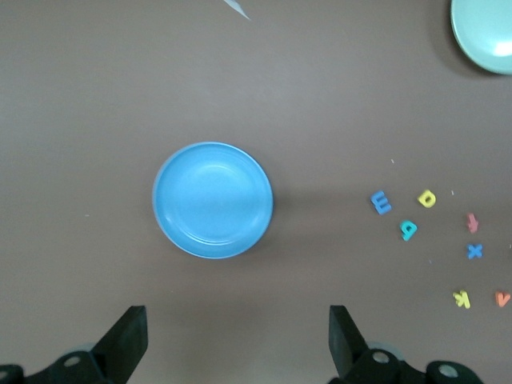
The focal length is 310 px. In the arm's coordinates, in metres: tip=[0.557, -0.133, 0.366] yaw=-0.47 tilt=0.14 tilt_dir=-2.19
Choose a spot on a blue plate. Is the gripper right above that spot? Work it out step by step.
Blue plate: pixel (213, 201)
Spot straight below the gripper: (256, 183)
Error right in the image ~ -0.076 m
Error up in the image ~ -0.030 m
Image right, in the arm's axes = (cos(yaw), sin(yaw)) = (cos(-0.47), sin(-0.47)) = (0.892, -0.453)
Image up, in the arm's axes = (-sin(yaw), cos(yaw)) = (0.453, 0.892)
Move = error right * image right + error up * image up = -0.076 * (0.892, -0.453) + (-0.030) * (0.453, 0.892) = (-0.081, 0.008) m
New position = tip + move = (0.557, -0.133) + (-0.081, 0.008) = (0.476, -0.125) m
Distance to move = sqrt((-0.081)**2 + 0.008**2) = 0.081 m
Lined up (within 0.02 m)? 0.081 >= 0.02, so no
